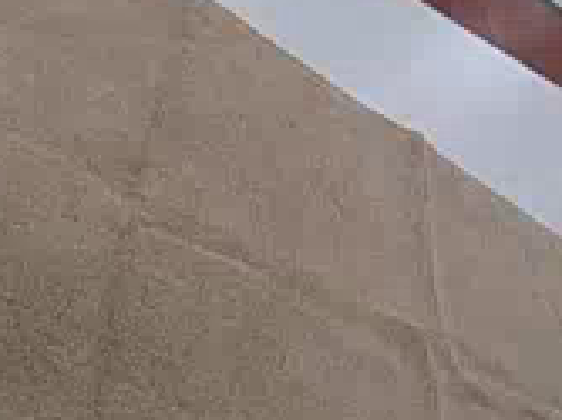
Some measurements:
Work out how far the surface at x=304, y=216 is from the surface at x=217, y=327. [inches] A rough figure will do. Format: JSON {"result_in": 4}
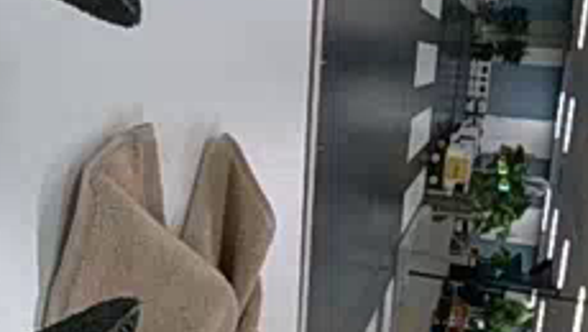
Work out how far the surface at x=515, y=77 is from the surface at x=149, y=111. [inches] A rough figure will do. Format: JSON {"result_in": 398}
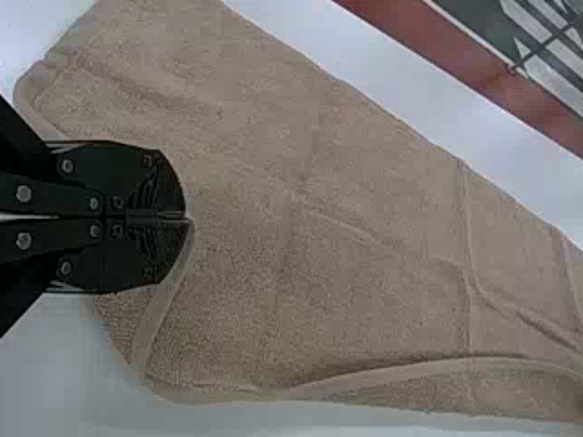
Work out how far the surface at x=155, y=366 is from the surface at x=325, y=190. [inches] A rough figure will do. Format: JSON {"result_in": 8}
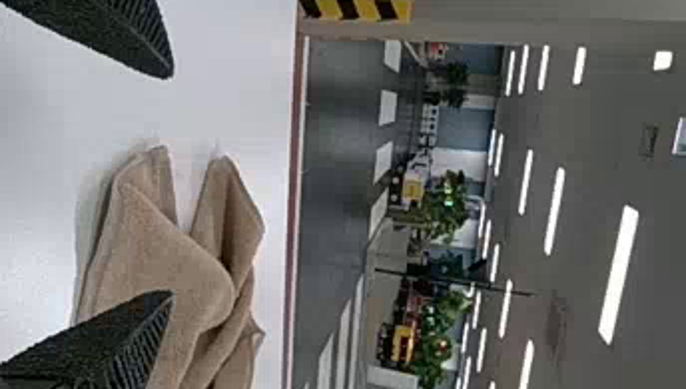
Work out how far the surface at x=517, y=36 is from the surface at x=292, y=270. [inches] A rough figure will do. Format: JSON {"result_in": 88}
